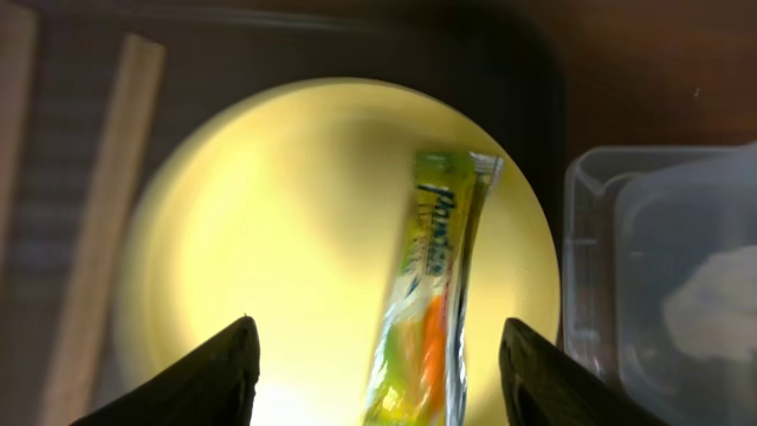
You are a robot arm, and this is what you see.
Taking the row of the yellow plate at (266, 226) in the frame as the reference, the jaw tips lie below it.
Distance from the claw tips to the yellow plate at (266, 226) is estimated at 10.1cm.
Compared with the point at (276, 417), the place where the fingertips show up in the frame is higher.
